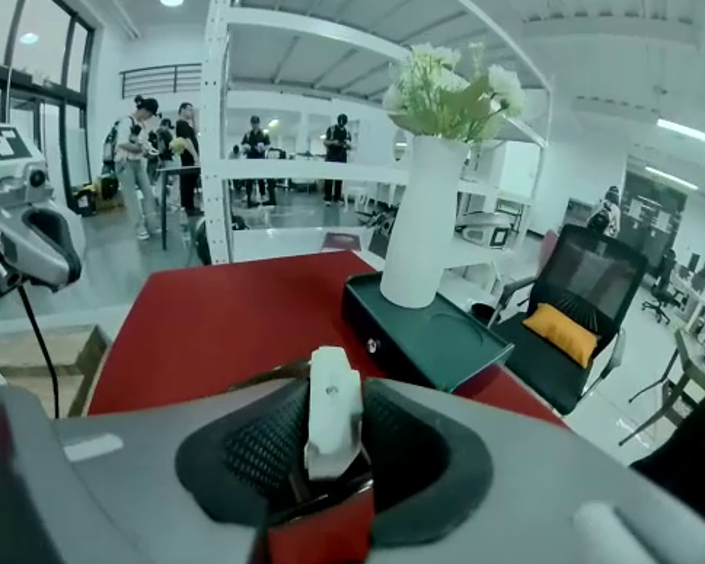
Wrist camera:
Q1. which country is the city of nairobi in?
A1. kenya

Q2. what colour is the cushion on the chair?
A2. the cushion is orange.

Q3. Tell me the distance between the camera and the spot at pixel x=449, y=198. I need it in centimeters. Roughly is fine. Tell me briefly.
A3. 27 centimeters or so.

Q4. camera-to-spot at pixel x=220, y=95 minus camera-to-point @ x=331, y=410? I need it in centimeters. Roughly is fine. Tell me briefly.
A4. Around 29 centimeters, I think.

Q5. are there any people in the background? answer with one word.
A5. yes

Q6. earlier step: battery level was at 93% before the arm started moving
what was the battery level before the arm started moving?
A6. 93%

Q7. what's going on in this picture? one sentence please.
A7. a gripper holds a white object over a red tabletop with a vase of flowers on a green box, while people stand around in a bright workspace behind it.

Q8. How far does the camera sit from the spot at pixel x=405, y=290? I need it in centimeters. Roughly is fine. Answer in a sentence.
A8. It's about 33 centimeters away.

